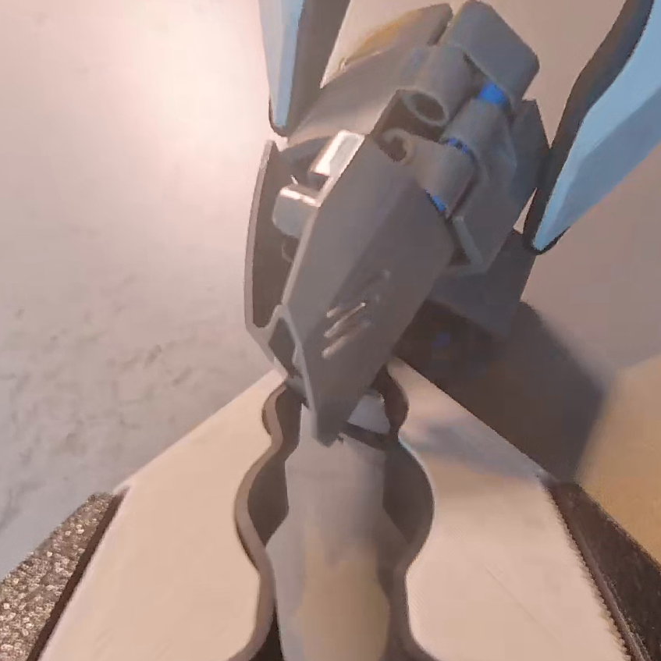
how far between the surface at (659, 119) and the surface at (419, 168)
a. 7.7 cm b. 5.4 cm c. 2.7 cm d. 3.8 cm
d
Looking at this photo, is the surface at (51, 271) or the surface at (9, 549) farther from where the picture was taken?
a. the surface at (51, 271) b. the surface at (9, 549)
a
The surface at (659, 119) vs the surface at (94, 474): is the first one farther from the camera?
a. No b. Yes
a
